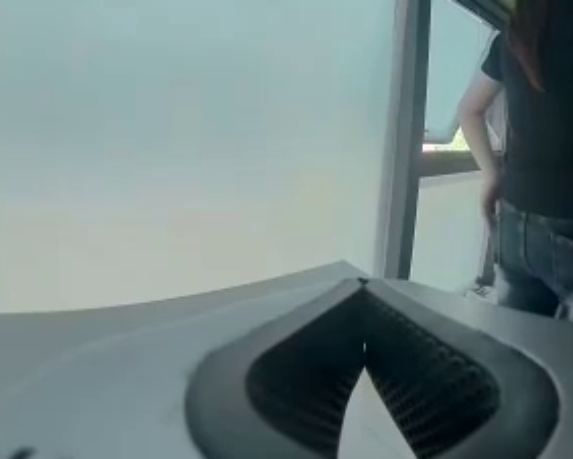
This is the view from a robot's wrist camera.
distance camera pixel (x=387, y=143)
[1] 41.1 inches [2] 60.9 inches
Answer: [1] 41.1 inches
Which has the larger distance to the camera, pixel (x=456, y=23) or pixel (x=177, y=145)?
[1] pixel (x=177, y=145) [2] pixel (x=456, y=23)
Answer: [2] pixel (x=456, y=23)
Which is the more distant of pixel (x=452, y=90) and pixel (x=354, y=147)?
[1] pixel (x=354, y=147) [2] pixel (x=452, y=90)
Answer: [2] pixel (x=452, y=90)
